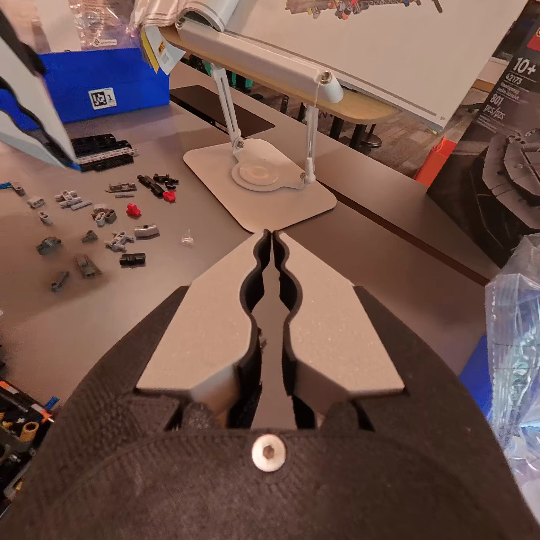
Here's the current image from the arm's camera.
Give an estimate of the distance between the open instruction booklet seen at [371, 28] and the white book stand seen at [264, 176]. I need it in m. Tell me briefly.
Roughly 0.224 m in a straight line.
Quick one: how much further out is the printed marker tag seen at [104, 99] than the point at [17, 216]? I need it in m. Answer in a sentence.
The printed marker tag seen at [104, 99] is farther by 0.154 m.
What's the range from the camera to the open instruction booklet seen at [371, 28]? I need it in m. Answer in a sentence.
The camera is 0.246 m from the open instruction booklet seen at [371, 28].
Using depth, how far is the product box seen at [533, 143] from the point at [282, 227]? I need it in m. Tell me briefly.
0.317 m
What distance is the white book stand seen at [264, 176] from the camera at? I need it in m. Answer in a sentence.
The camera is 0.432 m from the white book stand seen at [264, 176].
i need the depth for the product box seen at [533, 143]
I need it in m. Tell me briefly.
Somewhere near 0.327 m.
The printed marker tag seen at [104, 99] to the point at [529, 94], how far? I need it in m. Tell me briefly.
Around 0.627 m, point to point.
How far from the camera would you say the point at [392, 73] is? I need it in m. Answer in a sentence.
I'd say 0.242 m.
